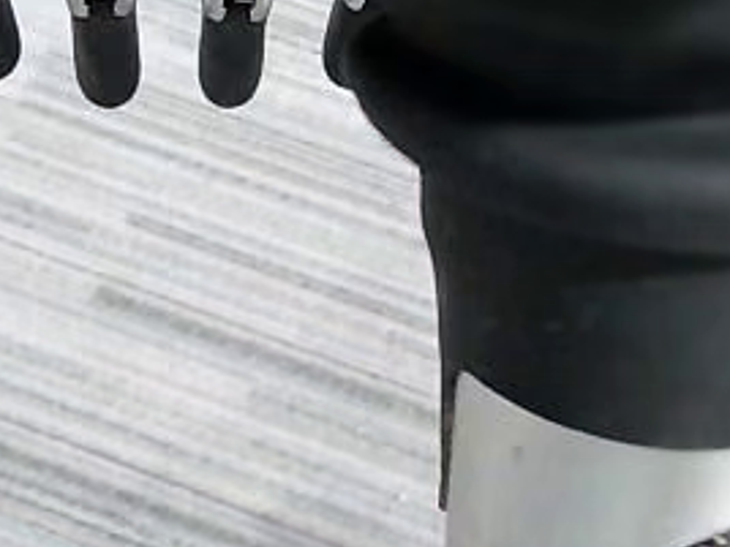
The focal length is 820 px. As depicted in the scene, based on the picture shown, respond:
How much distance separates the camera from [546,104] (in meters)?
0.070

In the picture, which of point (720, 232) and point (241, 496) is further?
point (241, 496)

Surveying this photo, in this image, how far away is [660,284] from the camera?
7.5 cm

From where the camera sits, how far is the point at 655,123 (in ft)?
0.224

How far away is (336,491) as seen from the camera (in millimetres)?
580

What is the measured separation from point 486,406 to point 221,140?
0.605m

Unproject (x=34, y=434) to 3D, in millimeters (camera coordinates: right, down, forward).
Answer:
(-228, 112, 536)

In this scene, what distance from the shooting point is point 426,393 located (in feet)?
2.058

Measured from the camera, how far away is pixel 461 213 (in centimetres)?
8.0

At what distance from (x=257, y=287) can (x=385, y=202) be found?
0.431ft

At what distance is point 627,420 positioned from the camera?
0.265 ft

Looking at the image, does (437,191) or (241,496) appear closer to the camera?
(437,191)

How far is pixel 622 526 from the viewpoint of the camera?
0.281ft

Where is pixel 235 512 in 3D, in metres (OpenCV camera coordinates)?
(-0.088, 0.165, 0.555)

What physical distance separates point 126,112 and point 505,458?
61.9 cm

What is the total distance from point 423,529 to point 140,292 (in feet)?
0.864

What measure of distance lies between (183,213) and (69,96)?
0.458 feet

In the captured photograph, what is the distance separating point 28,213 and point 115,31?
0.445 metres

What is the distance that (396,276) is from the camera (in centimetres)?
65.9

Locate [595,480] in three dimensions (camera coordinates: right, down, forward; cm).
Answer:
(2.1, 2.0, 8.4)

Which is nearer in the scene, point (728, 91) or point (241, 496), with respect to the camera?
point (728, 91)
